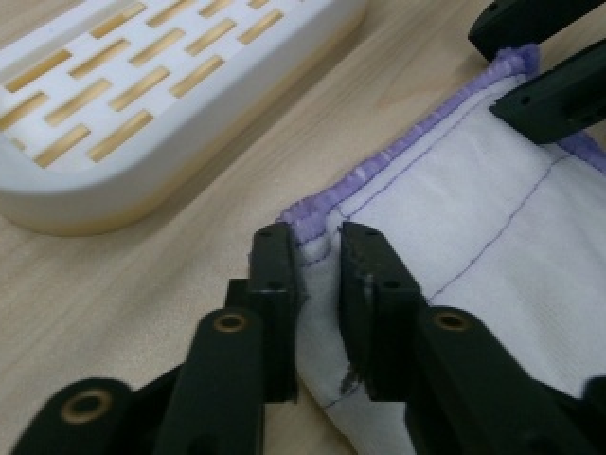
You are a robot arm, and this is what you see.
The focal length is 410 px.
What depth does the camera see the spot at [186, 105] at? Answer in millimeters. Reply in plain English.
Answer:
The distance from the camera to the spot at [186, 105] is 107 mm.
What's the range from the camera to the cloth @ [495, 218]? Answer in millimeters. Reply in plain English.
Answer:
In this image, the depth of the cloth @ [495, 218] is roughly 110 mm.
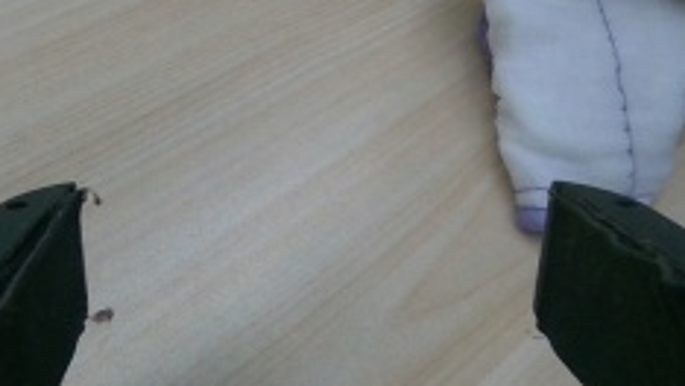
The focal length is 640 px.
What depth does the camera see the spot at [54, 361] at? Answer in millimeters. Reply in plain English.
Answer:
The distance from the camera to the spot at [54, 361] is 81 mm.
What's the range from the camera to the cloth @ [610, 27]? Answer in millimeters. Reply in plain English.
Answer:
In this image, the depth of the cloth @ [610, 27] is roughly 185 mm.
